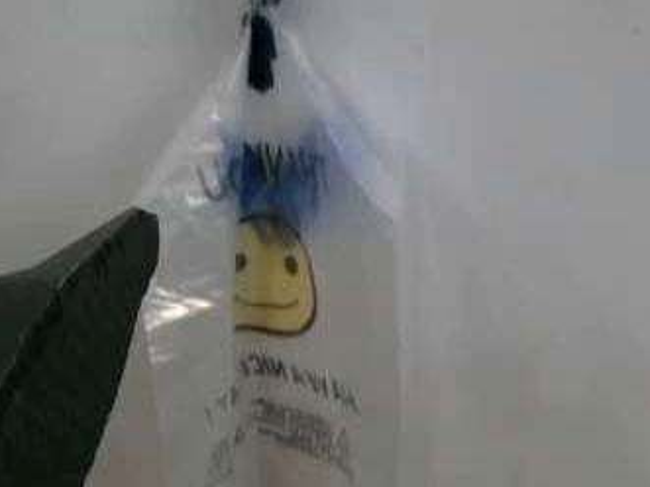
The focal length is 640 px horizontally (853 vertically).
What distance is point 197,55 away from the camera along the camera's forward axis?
0.564 meters

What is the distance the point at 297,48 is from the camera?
520 millimetres

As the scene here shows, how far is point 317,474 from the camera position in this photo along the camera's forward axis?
1.962ft

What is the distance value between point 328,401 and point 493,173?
20.7cm

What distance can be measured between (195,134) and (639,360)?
37.9 cm

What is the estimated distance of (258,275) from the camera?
58.2 cm

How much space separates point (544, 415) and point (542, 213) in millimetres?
131

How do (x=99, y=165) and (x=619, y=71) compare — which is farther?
(x=99, y=165)

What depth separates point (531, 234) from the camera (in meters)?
0.497

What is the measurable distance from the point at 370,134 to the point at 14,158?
14.96 inches

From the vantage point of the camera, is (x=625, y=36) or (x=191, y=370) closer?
(x=625, y=36)

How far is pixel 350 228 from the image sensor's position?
1.649 ft

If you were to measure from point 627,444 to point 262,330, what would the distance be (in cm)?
32.1

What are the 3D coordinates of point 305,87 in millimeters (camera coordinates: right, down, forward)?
(-15, -96, 519)

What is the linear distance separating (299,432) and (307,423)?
0.045ft

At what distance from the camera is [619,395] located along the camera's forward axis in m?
0.500

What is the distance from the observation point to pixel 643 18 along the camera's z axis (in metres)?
0.439

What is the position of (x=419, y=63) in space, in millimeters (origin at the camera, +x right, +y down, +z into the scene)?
(76, -107, 499)

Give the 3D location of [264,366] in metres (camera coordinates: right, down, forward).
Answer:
(-0.056, 0.085, 0.600)

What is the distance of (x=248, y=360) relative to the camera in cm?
60.4

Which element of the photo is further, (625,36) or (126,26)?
(126,26)
